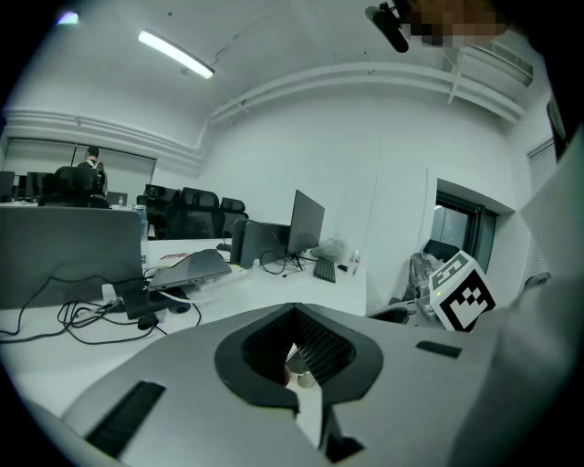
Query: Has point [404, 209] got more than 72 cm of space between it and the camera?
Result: Yes
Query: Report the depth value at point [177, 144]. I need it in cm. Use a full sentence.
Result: In camera coordinates, point [177, 144] has a depth of 181.0 cm.
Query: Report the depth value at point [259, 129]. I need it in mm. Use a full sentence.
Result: Point [259, 129] sits 1932 mm from the camera.
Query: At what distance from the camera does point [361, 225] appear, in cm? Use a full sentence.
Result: Point [361, 225] sits 128.3 cm from the camera.
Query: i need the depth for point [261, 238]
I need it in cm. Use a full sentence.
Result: In camera coordinates, point [261, 238] has a depth of 71.1 cm.
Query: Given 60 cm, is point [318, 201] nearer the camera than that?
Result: No
